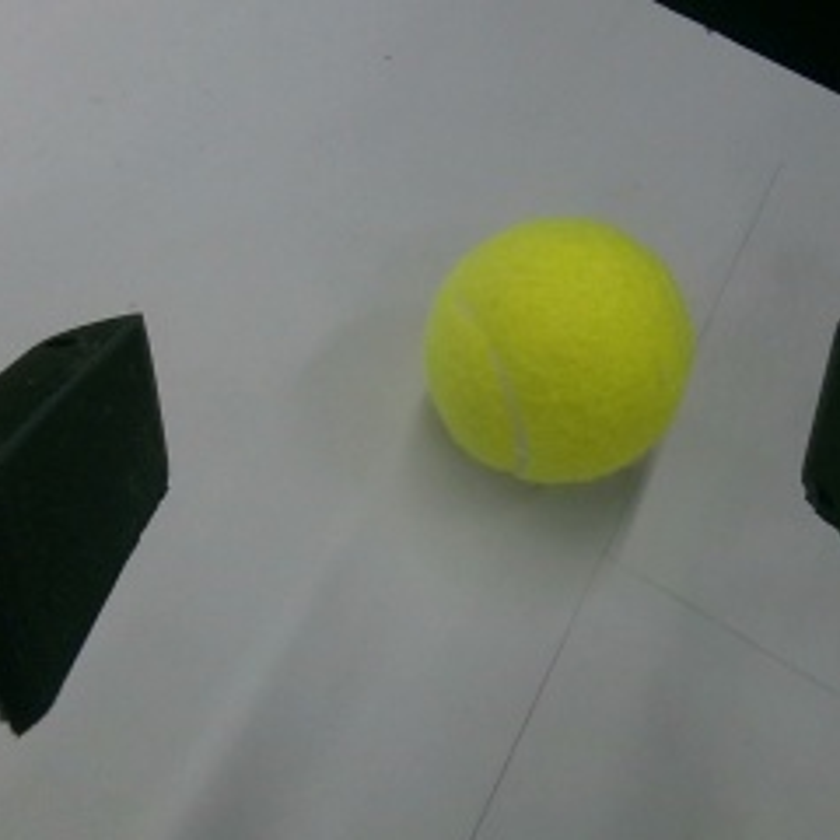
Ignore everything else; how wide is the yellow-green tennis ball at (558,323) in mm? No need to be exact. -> My estimate is 62 millimetres.
